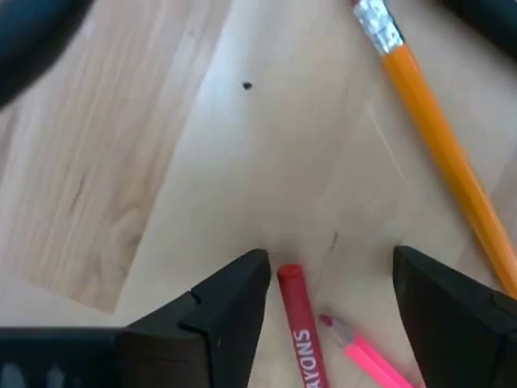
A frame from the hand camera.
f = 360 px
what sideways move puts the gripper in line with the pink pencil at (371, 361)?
Right by 1.2cm.
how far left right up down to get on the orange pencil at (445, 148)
Right by 2.9cm; up by 3.6cm.
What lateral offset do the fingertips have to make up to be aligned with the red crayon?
Left by 0.9cm.
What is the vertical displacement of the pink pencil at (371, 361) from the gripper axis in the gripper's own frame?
Down by 2.8cm.
